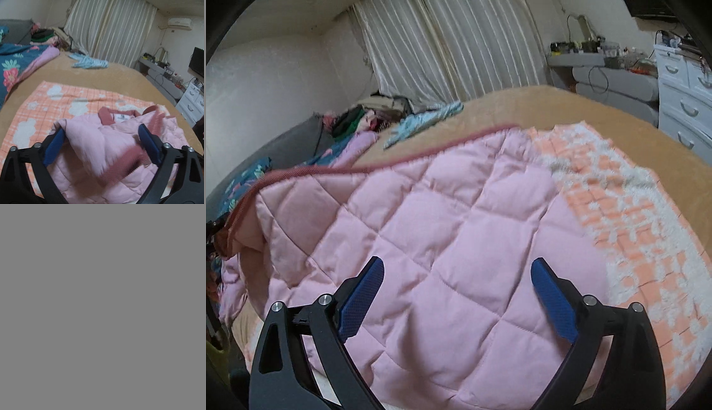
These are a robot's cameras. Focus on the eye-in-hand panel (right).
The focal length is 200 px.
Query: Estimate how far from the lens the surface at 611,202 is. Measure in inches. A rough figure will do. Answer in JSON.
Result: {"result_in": 9}
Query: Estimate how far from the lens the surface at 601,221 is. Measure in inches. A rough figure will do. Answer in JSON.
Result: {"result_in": 8}
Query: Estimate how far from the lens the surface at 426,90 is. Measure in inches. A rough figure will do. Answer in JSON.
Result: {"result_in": 88}
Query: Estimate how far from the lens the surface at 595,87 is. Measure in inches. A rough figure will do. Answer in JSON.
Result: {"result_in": 44}
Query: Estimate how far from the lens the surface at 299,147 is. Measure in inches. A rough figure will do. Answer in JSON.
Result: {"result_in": 54}
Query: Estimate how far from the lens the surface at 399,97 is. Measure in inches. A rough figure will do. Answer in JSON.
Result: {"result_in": 85}
